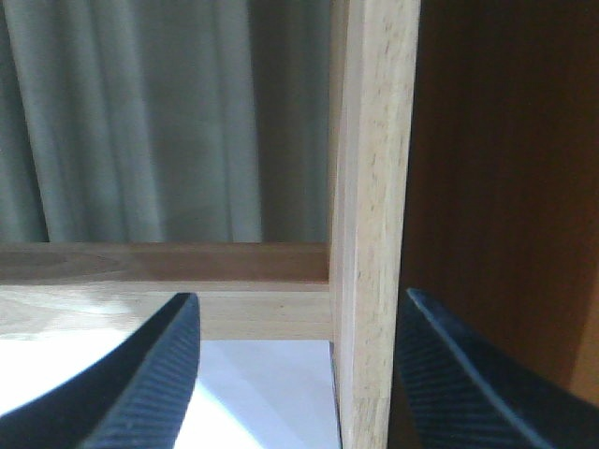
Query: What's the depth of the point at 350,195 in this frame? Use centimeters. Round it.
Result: around 15 cm
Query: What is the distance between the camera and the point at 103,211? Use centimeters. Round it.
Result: around 61 cm
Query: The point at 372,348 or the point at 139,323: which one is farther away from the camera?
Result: the point at 139,323
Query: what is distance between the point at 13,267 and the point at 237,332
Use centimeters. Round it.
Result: around 25 cm
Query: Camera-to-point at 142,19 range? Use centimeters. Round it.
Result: around 54 cm
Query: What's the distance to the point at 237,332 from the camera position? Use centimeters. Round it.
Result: around 35 cm
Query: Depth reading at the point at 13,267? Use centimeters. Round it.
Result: around 45 cm
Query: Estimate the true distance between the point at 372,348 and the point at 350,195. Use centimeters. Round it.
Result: around 5 cm
